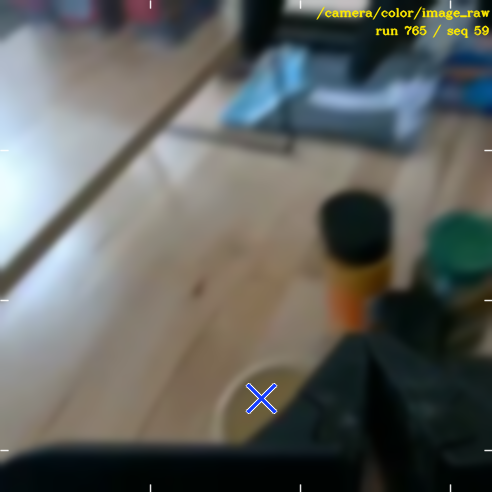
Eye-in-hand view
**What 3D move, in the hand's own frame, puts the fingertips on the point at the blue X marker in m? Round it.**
left by 0.03 m, down by 0.07 m, forward by 0.09 m

